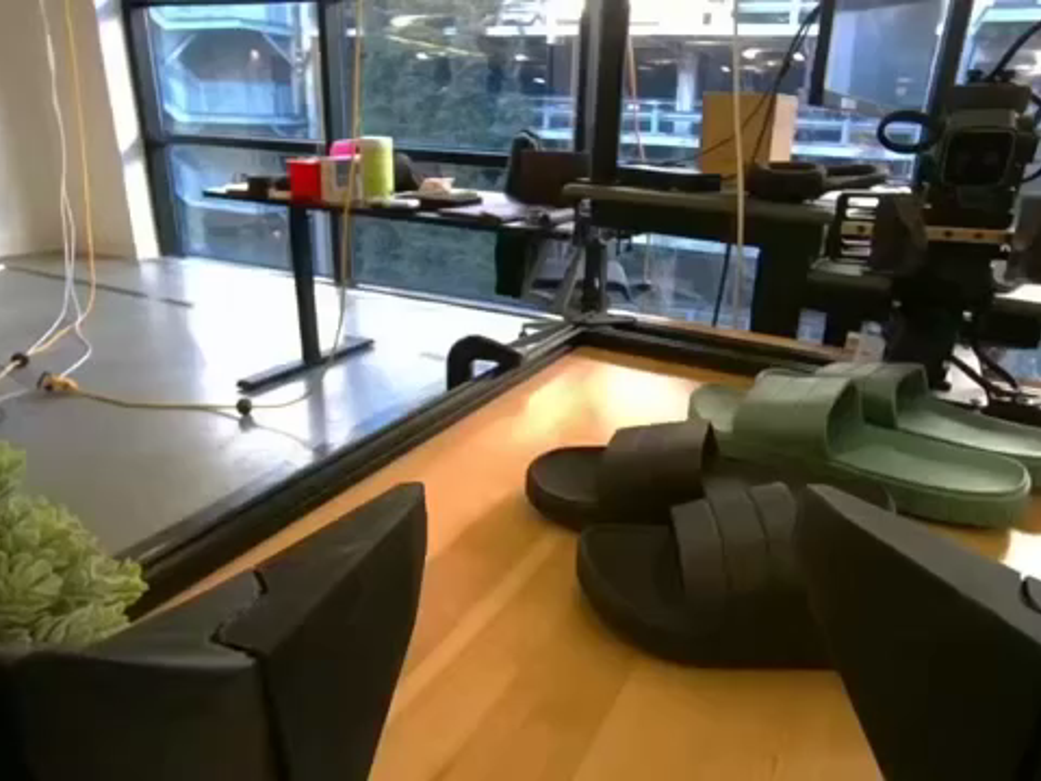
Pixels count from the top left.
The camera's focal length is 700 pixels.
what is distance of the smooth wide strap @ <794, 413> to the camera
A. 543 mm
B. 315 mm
A.
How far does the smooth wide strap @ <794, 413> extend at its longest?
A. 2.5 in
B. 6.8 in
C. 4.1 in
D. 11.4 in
C.
